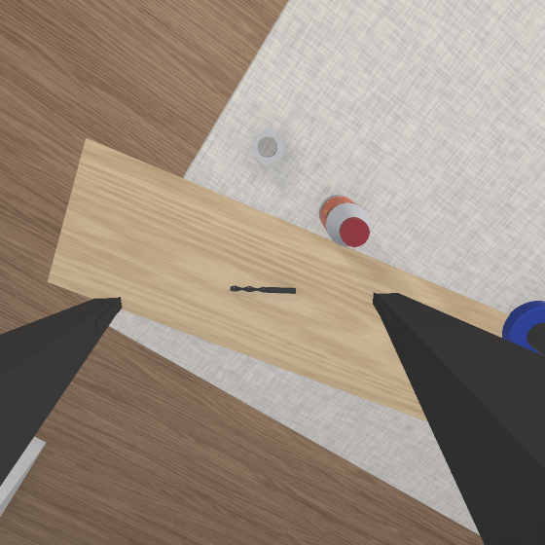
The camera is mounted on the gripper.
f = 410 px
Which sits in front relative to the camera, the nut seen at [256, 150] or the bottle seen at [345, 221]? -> The bottle.
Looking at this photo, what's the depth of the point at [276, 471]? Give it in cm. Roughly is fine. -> 186 cm.
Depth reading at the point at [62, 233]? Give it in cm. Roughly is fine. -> 55 cm.
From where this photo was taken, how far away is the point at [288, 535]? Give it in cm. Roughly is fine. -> 199 cm.
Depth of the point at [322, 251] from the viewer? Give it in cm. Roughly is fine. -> 56 cm.
